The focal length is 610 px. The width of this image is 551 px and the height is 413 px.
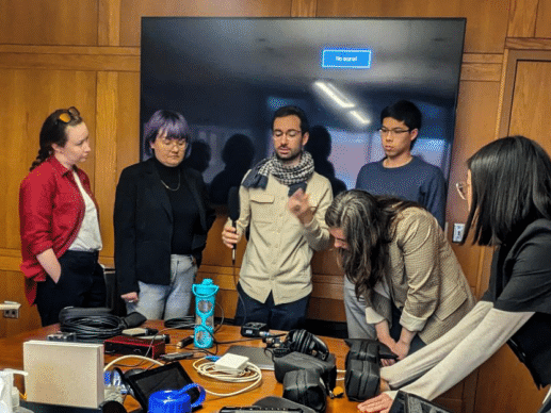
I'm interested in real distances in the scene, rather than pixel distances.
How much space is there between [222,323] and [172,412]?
1535 mm

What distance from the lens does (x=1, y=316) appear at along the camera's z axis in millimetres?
4110

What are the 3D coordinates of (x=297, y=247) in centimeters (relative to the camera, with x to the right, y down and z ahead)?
(11, 22, 318)

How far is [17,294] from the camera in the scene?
4001mm

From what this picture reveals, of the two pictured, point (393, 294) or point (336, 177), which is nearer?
point (393, 294)

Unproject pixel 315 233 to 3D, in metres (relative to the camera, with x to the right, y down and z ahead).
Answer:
(0.20, 0.14, 3.07)

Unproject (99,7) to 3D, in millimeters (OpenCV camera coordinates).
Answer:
(-1111, -1238, 3891)

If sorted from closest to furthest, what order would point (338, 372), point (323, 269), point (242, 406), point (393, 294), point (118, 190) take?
point (242, 406) → point (338, 372) → point (393, 294) → point (118, 190) → point (323, 269)

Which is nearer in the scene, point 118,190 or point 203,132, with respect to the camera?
point 118,190

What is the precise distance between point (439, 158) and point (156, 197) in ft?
5.34

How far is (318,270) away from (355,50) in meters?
1.31

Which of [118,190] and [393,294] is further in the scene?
[118,190]

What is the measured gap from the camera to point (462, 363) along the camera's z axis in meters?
1.60

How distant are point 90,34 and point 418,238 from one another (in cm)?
261

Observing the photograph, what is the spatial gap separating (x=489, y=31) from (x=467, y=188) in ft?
6.11

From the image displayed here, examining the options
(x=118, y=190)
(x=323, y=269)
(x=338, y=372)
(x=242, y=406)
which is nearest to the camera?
(x=242, y=406)

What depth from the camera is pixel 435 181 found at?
342cm

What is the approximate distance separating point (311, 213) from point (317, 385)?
169 cm

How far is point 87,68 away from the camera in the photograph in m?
3.91

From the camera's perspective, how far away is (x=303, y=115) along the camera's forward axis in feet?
11.2

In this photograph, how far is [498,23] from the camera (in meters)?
3.65

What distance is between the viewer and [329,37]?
3.67 meters

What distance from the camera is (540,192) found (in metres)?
1.75
